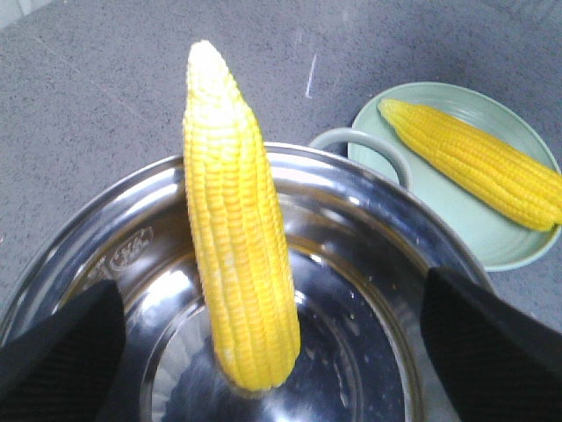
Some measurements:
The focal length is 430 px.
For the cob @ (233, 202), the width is 46 mm.
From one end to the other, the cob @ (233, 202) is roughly 183 mm.
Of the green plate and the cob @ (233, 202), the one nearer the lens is the cob.
